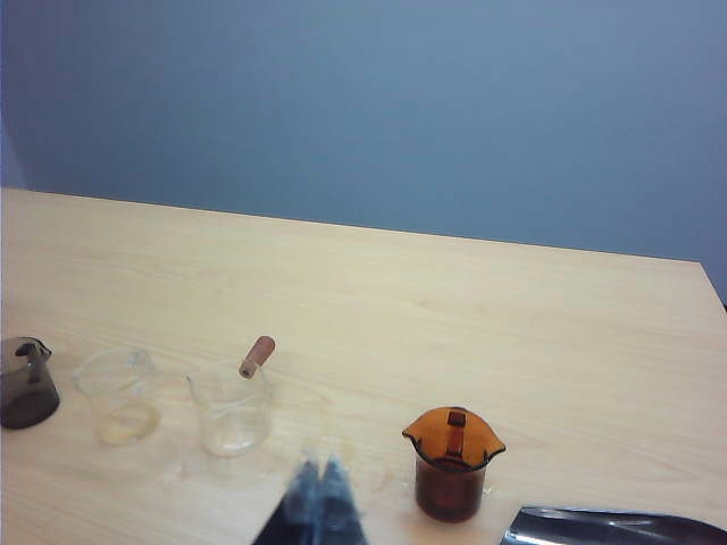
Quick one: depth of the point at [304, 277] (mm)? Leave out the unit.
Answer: 679
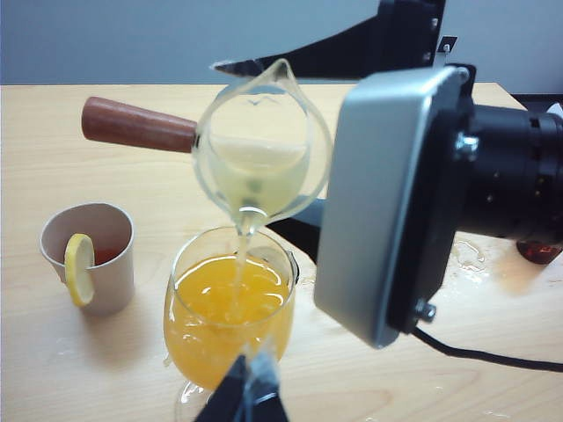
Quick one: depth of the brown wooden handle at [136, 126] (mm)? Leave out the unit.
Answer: 168
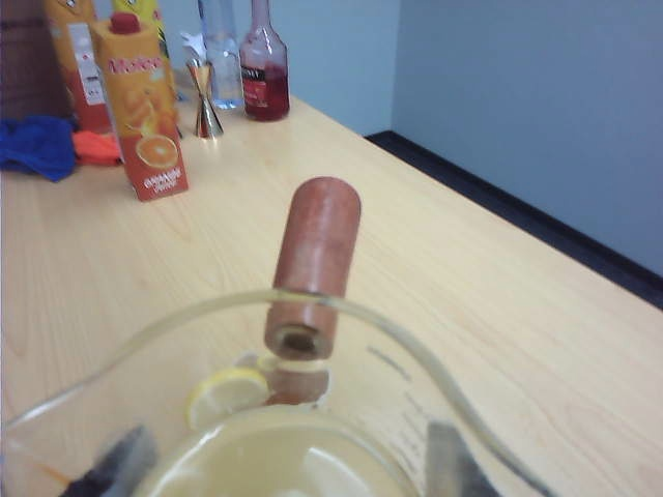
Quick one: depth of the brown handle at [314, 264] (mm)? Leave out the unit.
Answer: 96
